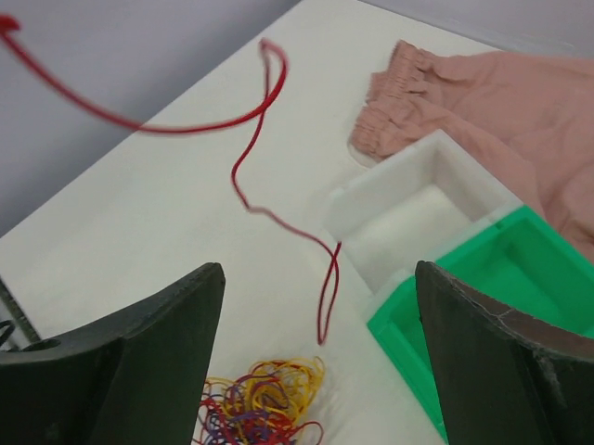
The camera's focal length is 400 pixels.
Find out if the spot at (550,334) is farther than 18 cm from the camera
no
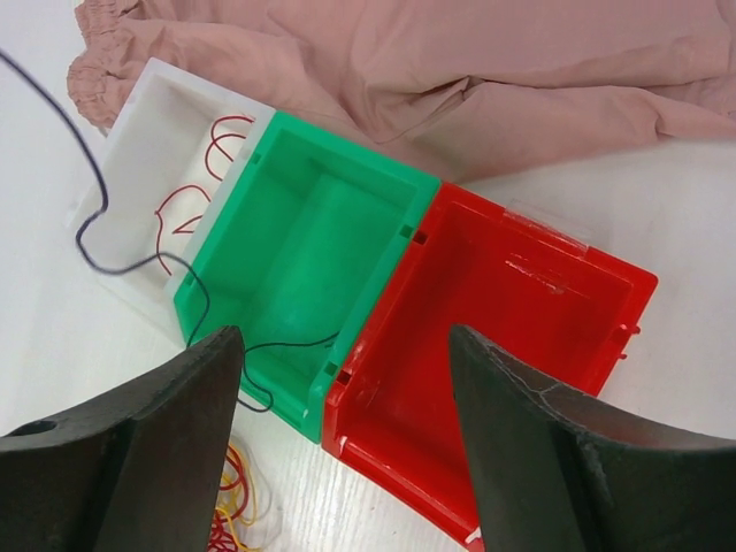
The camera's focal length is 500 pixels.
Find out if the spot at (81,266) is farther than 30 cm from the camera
yes
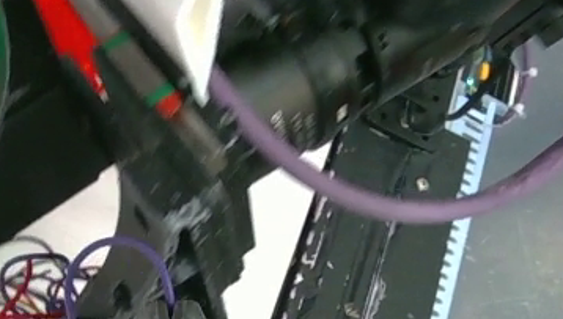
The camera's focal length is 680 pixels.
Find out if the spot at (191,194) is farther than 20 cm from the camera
no
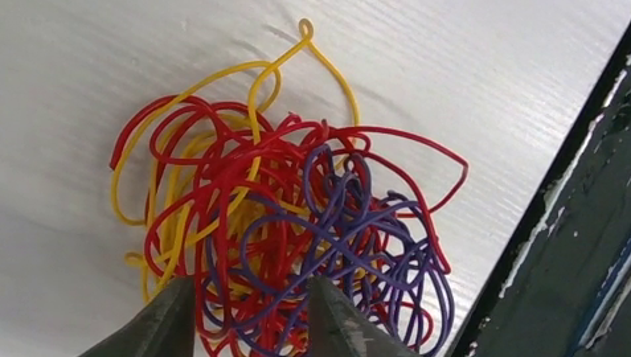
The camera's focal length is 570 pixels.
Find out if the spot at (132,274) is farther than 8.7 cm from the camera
yes
